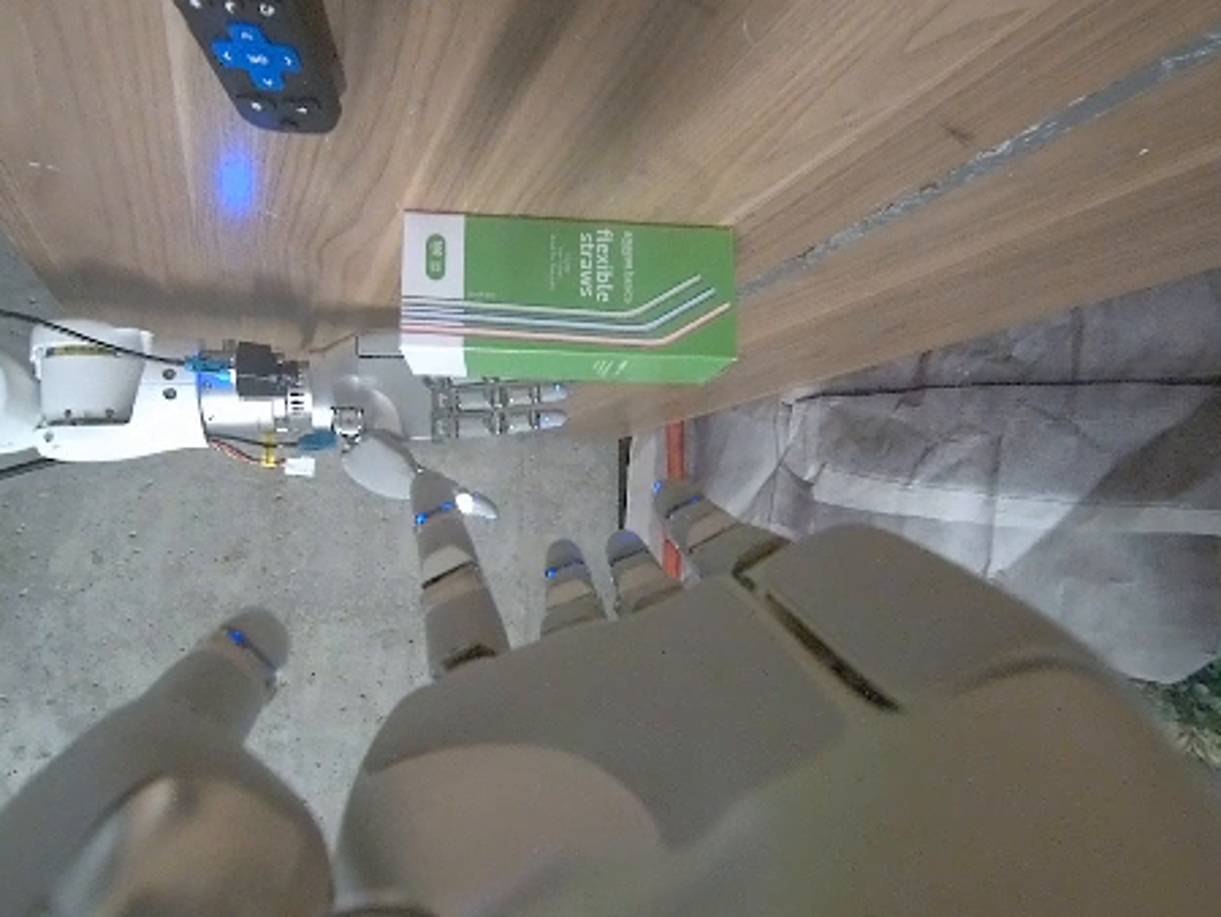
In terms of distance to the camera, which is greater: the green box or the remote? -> The green box
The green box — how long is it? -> 19 cm
